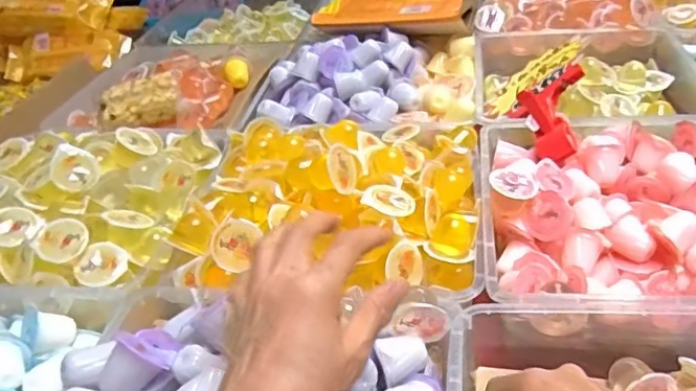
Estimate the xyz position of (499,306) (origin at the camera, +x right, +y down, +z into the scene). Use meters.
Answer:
(0.125, 0.091, 0.473)

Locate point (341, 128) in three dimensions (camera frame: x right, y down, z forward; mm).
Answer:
(-6, -76, 667)

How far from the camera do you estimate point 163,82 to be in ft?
2.745

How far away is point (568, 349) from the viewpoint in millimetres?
509

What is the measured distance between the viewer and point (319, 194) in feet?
1.857

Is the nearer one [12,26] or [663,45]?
[663,45]

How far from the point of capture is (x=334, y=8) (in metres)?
1.022

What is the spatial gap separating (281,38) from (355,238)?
0.818 m

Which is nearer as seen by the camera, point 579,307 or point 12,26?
point 579,307

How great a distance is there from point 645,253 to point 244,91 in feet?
2.032

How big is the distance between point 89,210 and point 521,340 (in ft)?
1.557

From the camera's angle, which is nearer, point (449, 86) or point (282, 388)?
point (282, 388)

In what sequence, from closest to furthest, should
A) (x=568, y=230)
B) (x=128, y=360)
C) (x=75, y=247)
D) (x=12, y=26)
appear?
(x=128, y=360)
(x=568, y=230)
(x=75, y=247)
(x=12, y=26)

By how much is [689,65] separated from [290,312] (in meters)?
0.747

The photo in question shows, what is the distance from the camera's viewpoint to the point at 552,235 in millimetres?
552

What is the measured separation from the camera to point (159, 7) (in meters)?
1.990

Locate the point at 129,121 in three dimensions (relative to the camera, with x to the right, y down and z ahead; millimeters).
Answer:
(-291, -98, 817)

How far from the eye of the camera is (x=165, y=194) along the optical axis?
67.4 centimetres

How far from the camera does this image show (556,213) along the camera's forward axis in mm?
547

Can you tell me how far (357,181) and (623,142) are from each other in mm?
301

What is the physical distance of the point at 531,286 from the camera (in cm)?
51.2

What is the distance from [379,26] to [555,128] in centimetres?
42.2

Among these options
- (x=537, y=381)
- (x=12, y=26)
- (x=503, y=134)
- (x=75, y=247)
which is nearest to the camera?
(x=537, y=381)
